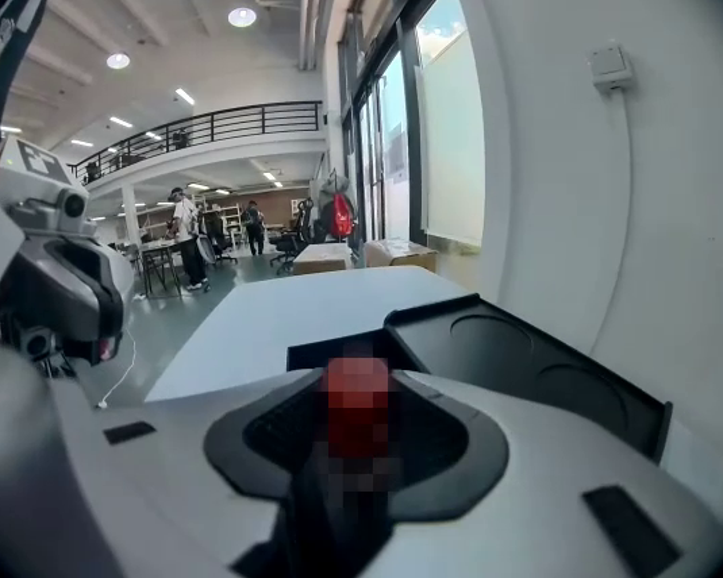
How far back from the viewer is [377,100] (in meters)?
1.722

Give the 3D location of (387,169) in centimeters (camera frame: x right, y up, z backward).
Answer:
(26.5, 122.2, -188.2)

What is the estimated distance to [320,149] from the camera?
3979mm

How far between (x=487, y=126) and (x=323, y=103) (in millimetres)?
4632

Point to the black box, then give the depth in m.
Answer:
(529, 359), 0.148 m

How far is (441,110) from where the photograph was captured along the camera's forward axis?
988mm

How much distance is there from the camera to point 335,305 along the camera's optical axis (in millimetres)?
447

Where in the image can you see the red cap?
(358, 400)

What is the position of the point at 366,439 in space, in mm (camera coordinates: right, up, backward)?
(2, -69, -82)

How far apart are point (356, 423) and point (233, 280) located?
360.8cm

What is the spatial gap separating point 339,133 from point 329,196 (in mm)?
1649

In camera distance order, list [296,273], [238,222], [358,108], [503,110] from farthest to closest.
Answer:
[238,222] > [358,108] > [296,273] > [503,110]

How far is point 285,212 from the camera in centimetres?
518.1

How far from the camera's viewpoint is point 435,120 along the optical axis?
3.526 feet

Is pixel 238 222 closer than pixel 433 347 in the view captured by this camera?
No

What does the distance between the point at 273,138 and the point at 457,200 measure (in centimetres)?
456.9

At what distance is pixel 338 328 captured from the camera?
36.2 centimetres

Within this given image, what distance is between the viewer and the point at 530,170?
1.222 feet

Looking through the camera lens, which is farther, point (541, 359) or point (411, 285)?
point (411, 285)
